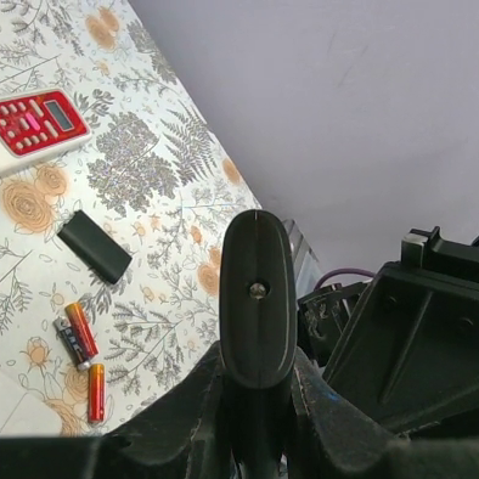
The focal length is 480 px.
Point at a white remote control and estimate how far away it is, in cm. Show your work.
Position in the image: (1, 134)
Edge pixels: (3, 99), (26, 166)
Size in pixels = √((26 - 3)² + (166 - 99)²) = 71 px
Real size ≈ 5.4 cm
Distance = focal length · real size / size in pixels = 480 · 5.4 / 71 = 36.5 cm
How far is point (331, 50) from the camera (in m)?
0.639
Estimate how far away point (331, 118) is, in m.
0.689
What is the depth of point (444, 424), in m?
0.182
